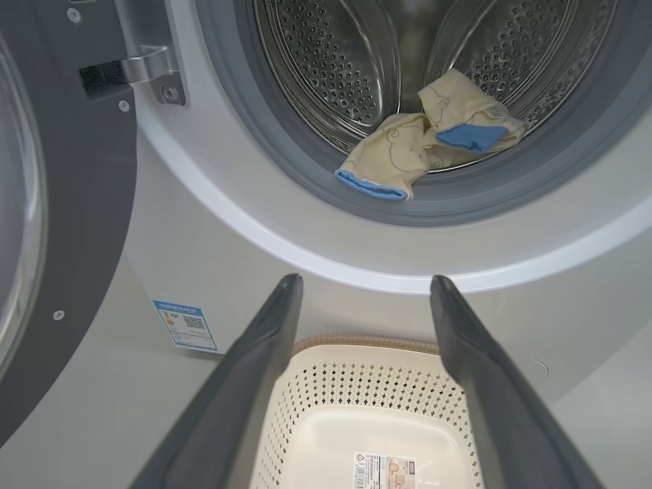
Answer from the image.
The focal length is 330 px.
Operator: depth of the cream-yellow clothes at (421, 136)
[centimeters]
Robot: Approximately 35.0 centimeters.
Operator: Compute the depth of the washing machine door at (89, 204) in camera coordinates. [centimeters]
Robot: Maybe 22.7 centimeters.
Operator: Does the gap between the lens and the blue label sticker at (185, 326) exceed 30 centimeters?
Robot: yep
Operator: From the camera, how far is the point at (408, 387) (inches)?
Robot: It's about 17.3 inches away.
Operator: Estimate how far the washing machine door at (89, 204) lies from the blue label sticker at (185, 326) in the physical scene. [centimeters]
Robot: My estimate is 25.9 centimeters.
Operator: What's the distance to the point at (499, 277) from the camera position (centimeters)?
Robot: That's 31.8 centimeters.
